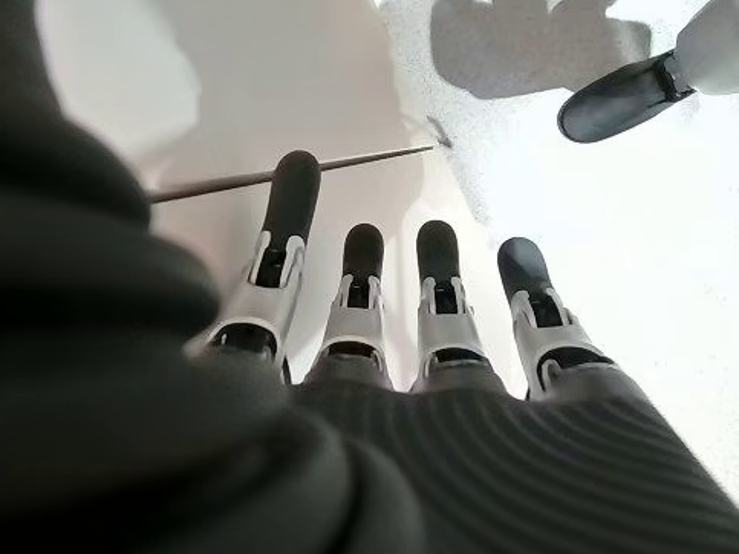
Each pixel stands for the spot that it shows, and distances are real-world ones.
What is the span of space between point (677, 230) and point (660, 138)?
0.349ft

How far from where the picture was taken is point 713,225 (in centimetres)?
51.5

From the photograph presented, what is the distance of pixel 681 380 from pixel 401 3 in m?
0.57

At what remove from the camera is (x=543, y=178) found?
0.55 metres

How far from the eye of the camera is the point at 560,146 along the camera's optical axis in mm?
532

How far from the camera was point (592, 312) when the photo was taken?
0.57 m

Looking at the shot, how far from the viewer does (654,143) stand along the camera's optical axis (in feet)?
1.67

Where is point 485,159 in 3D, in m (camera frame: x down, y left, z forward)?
(-0.145, -0.143, 0.555)

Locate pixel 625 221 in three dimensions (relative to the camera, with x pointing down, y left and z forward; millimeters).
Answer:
(-66, -298, 536)

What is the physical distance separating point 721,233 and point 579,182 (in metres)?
0.16

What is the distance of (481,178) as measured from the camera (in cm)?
56.2

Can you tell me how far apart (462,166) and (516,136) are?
2.77 inches

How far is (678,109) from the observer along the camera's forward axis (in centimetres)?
49.5

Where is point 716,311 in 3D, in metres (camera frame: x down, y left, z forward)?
(0.039, -0.400, 0.536)

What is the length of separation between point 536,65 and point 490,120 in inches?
3.03

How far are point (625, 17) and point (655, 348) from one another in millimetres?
382

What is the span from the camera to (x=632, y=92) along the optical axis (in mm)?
470

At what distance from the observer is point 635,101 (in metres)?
0.47
